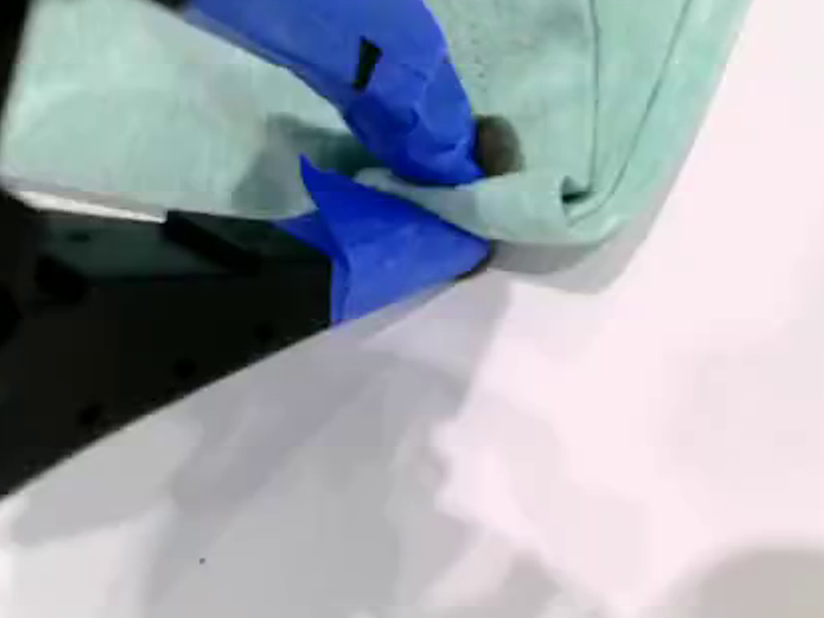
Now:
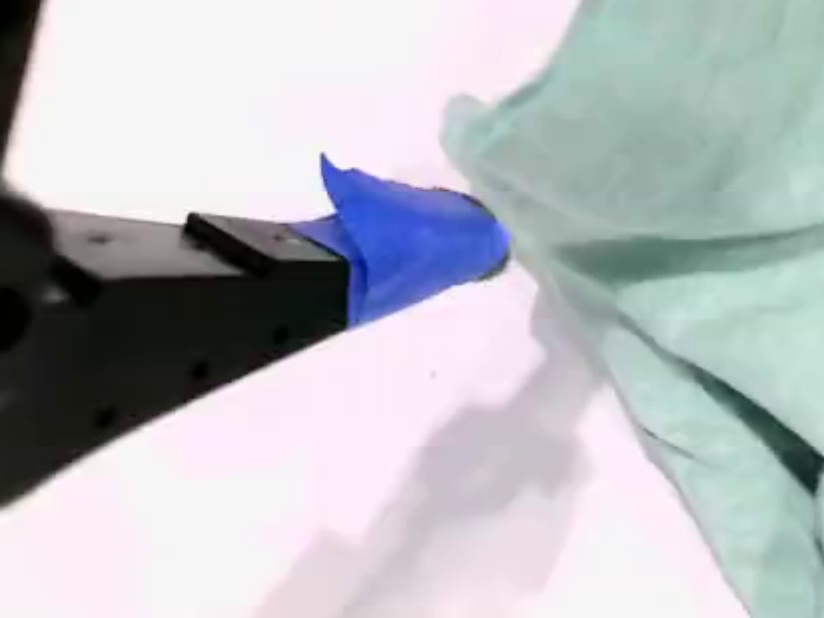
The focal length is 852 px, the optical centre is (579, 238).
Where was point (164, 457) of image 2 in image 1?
out of view
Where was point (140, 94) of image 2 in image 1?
out of view
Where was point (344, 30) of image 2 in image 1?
out of view
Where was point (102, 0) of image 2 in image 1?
out of view
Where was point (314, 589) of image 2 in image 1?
out of view
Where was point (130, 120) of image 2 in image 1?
out of view
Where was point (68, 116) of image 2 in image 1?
out of view
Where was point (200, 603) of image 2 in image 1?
out of view
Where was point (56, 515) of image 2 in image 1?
out of view
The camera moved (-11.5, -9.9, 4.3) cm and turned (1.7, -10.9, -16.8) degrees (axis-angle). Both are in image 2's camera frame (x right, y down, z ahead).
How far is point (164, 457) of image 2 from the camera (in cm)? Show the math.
In image 1: out of view, so can't triangulate
Depth by eye ≈ 24.5 cm
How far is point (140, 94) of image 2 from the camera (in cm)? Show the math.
In image 1: out of view, so can't triangulate
Depth by eye ≈ 32.8 cm
